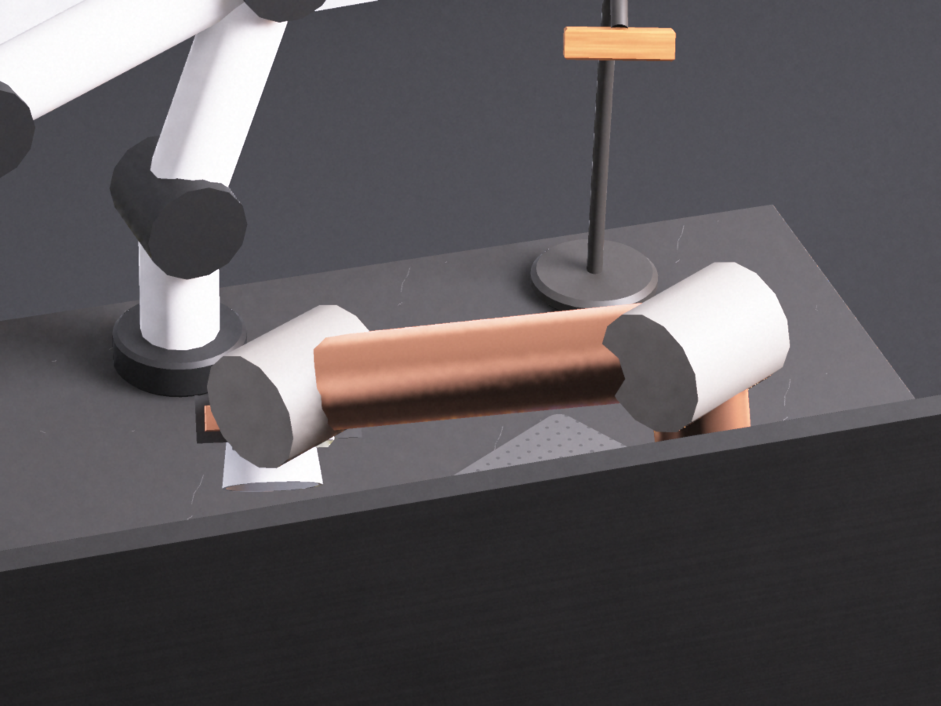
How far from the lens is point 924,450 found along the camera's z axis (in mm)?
2598

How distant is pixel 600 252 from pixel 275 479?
26.29 inches

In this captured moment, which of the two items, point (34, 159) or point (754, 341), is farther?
point (34, 159)

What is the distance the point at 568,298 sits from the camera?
3688 mm

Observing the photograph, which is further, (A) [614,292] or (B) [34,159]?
(B) [34,159]

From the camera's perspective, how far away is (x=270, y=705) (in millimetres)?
2542

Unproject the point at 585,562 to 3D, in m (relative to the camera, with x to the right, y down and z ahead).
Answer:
(0.070, 0.129, 2.560)

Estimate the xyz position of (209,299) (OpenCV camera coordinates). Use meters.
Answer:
(-0.222, -0.046, 3.559)

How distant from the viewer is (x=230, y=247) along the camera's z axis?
3.515 m

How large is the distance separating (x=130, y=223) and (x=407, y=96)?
89.54 inches

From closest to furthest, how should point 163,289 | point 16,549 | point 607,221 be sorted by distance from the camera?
point 16,549 < point 163,289 < point 607,221

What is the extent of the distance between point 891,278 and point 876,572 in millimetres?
2798

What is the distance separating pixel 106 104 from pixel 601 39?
2.409 m

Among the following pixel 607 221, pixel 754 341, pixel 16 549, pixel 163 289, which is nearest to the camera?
pixel 16 549

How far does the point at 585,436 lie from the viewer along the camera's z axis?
353.7 centimetres

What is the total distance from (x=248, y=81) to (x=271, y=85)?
7.683 feet

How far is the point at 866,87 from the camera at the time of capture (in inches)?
229.47

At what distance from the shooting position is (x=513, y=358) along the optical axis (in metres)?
2.802

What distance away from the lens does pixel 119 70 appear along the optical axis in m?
3.422

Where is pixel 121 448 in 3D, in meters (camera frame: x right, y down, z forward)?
(-0.293, 0.080, 3.506)

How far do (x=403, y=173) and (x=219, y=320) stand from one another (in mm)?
2005

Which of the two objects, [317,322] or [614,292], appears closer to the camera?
[317,322]

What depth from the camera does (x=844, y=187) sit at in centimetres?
560.0
